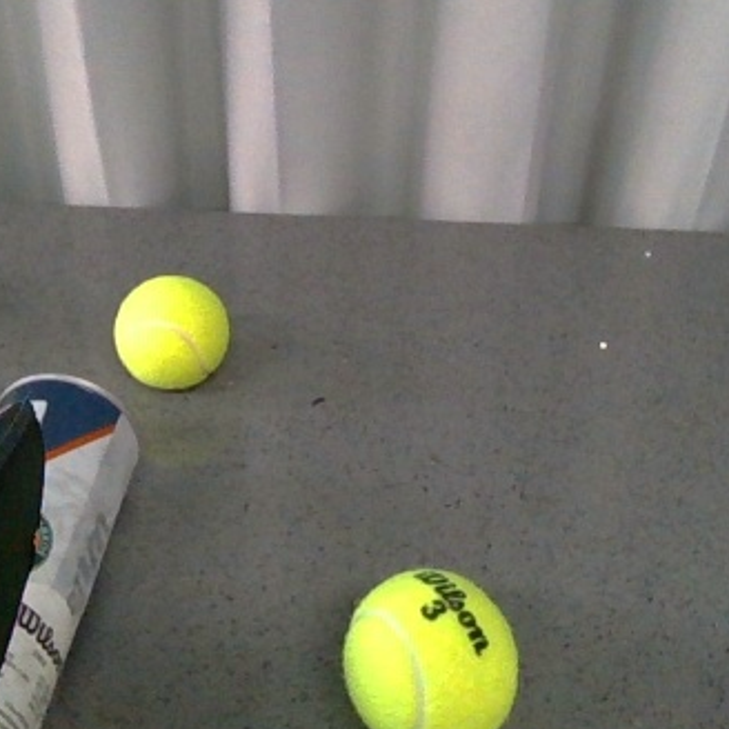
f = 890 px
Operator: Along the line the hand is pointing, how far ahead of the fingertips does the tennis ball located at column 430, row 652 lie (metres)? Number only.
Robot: 0.126
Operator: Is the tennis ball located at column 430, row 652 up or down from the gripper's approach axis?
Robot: down
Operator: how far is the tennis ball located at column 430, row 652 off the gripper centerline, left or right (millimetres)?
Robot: right by 30
